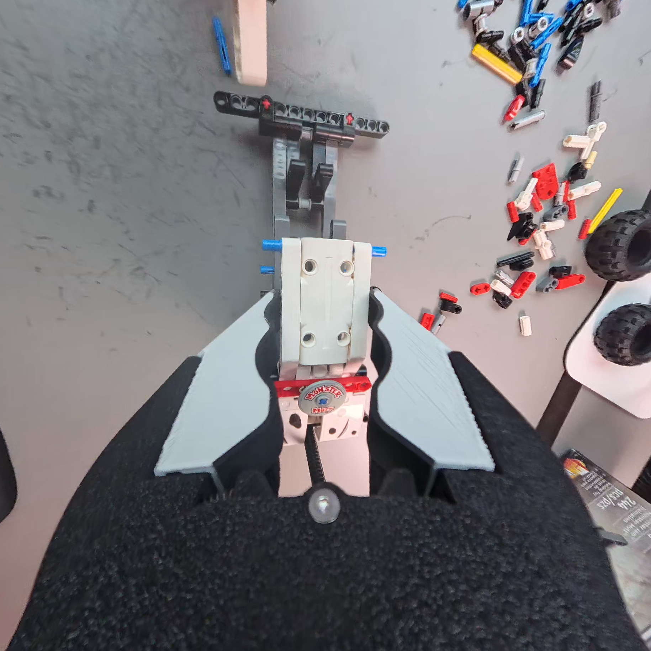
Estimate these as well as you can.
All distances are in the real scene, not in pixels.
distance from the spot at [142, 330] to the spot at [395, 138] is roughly 21.8 centimetres
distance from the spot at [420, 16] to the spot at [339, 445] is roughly 31.2 centimetres
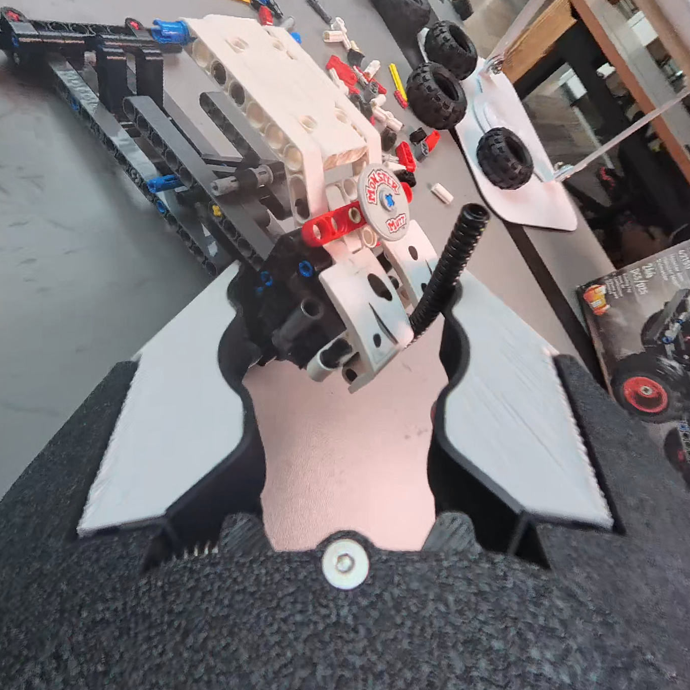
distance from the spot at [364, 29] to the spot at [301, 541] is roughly 37.4 centimetres
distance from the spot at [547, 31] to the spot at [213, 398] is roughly 269.3 centimetres
